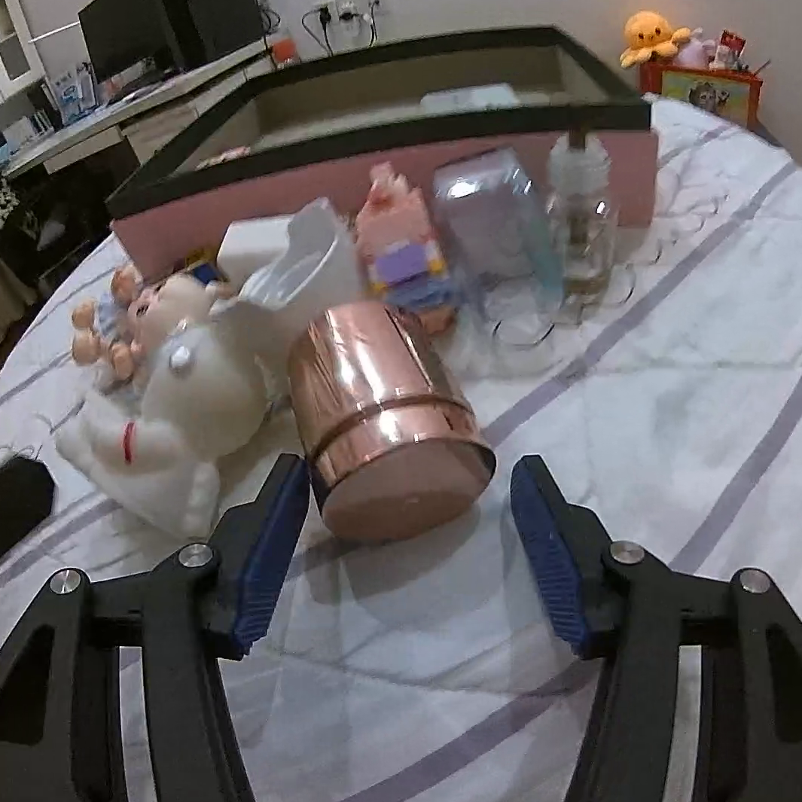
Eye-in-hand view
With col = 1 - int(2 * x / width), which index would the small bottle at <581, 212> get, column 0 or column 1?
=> column 0
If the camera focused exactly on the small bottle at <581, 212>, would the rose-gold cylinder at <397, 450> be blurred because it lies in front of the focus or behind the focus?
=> in front of the focus
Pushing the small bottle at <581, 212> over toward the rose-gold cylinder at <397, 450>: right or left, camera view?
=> left
